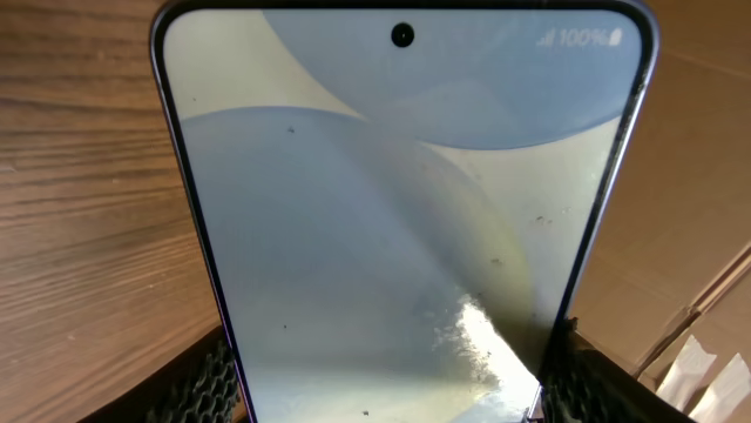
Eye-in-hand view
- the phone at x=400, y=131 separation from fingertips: 6 cm
